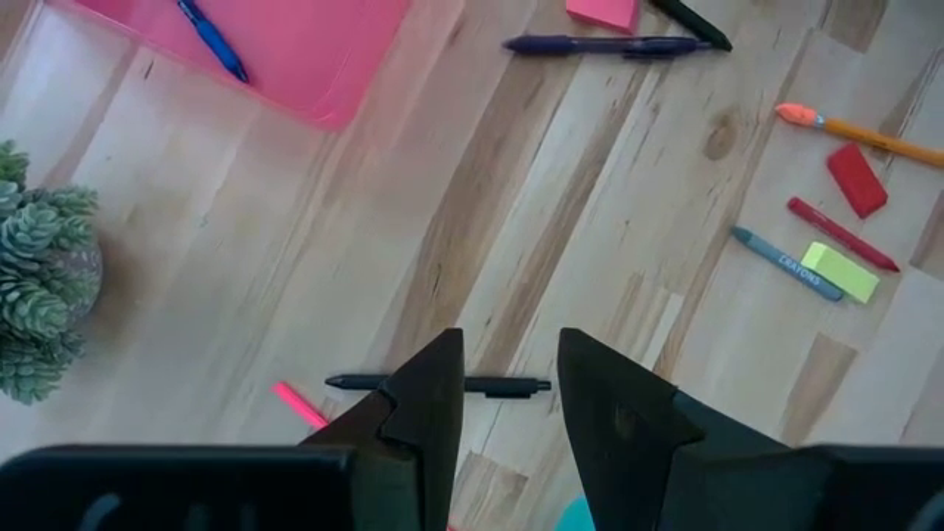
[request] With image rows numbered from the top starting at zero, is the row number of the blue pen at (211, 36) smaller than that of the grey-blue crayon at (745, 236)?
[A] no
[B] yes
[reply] B
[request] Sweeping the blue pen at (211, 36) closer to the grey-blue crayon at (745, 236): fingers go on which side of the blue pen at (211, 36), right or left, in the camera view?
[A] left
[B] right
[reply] A
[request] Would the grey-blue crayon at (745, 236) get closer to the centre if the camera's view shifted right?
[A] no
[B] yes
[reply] B
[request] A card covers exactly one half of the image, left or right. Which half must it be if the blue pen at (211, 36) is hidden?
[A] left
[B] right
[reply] A
